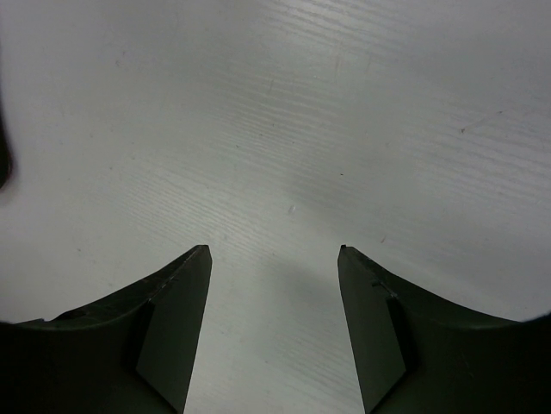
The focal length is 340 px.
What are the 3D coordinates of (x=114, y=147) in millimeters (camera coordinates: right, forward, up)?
(-105, 225, 39)

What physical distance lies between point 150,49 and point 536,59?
0.20 metres

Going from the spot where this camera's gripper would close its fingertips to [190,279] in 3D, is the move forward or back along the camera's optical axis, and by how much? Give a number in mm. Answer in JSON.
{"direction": "back", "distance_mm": 31}

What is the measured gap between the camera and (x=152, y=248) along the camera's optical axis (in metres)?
0.23

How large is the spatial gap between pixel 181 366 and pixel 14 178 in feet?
0.78

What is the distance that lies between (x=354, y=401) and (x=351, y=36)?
213 mm

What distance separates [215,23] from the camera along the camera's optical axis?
0.19 meters

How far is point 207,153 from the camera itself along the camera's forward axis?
207mm

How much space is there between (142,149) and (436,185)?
0.580 ft

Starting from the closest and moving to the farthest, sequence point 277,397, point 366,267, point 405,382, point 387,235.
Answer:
point 405,382 → point 366,267 → point 387,235 → point 277,397

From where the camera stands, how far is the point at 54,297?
0.27 m

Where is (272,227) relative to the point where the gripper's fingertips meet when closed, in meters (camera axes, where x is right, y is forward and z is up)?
(0.000, 0.055, 0.008)

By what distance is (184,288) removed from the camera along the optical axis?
111 millimetres

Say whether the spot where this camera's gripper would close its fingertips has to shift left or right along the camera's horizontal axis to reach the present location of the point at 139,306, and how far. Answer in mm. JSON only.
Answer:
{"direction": "left", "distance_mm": 32}

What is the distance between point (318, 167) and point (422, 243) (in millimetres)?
69

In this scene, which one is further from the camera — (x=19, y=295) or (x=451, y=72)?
(x=19, y=295)

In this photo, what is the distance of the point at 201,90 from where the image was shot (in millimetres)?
200

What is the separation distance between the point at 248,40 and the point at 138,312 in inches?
6.28

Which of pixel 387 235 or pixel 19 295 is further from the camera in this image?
pixel 19 295

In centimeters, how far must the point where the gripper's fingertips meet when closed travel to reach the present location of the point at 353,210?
6.2

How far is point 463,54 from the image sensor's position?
15.8 cm

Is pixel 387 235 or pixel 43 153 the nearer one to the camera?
pixel 387 235

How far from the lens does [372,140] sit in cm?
17.8

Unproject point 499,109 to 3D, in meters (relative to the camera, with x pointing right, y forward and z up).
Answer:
(0.107, 0.158, 0.045)

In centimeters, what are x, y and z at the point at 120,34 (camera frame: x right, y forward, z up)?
(-9.4, 20.8, 10.5)

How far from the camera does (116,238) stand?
24.0cm

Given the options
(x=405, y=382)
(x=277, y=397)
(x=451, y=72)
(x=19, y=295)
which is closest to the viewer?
(x=405, y=382)
